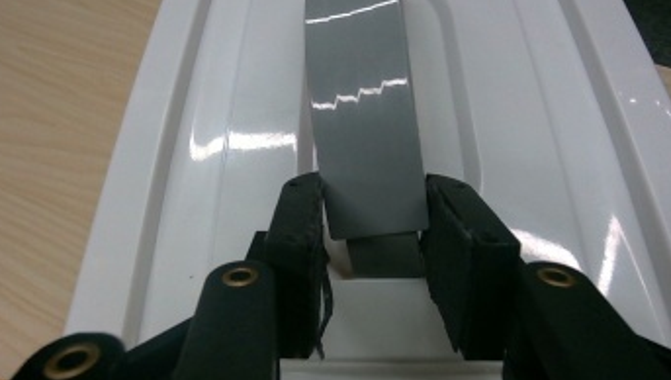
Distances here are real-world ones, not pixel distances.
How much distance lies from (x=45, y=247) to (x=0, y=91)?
159mm

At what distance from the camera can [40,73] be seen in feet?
1.116

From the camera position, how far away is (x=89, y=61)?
0.341 m

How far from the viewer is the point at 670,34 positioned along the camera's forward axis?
1.105 m

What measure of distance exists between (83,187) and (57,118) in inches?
2.82

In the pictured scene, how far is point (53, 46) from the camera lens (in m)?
0.354

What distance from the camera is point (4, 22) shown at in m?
0.374

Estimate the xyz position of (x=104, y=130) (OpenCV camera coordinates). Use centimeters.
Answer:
(-16.7, -4.3, 30.6)

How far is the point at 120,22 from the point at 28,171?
0.495 feet

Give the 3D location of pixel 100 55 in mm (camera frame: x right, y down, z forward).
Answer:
(-192, -110, 344)

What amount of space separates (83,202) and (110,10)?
19.4cm

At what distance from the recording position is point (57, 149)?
301mm

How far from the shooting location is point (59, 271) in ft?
0.840

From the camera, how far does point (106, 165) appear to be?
291 mm

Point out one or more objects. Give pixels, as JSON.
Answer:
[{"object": "white lid", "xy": [216, 122]}]
